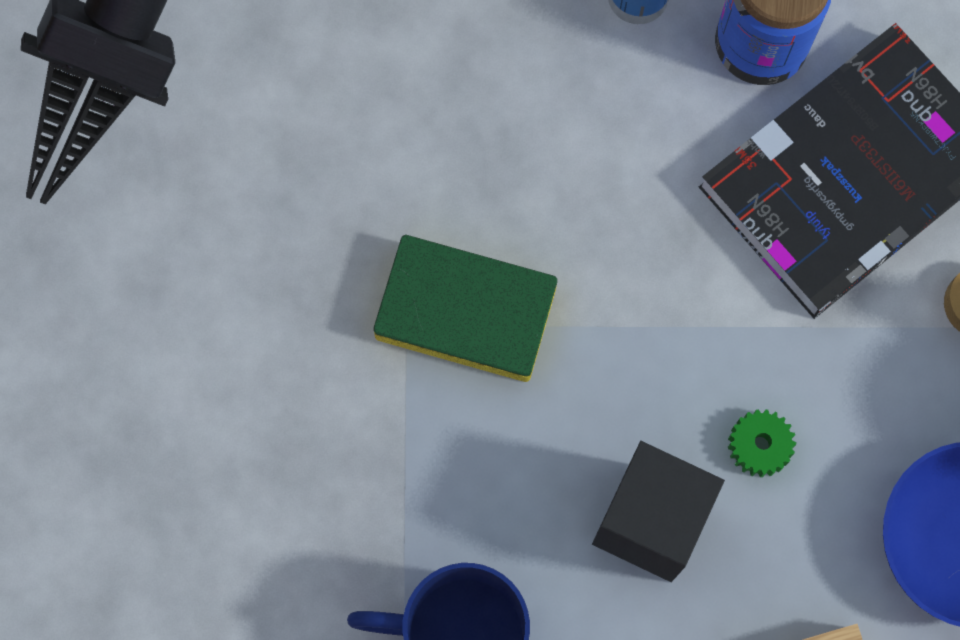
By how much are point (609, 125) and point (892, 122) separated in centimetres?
19.5

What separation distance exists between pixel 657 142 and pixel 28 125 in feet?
1.441

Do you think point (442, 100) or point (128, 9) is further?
point (442, 100)

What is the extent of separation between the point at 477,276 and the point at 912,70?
0.336m

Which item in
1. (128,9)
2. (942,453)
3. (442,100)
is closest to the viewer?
(128,9)

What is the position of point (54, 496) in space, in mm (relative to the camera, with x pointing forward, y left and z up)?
(1370, 284, -118)

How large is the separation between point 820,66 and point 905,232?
5.50 inches

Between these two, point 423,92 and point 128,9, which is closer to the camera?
point 128,9

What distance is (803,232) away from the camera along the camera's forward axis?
4.565 feet

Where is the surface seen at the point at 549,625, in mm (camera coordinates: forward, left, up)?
(1352, -46, -201)

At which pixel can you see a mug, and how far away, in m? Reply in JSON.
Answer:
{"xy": [455, 608], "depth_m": 1.350}

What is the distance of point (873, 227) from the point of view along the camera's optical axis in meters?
1.393

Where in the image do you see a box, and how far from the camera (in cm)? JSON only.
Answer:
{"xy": [658, 512], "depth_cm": 127.8}

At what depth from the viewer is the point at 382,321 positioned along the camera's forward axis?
137.4cm

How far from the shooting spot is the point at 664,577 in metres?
1.351

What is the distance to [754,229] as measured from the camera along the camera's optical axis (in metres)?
1.392

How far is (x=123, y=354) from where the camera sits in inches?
54.85

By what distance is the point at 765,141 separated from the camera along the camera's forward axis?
4.615ft

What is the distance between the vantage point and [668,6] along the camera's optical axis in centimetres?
145.5
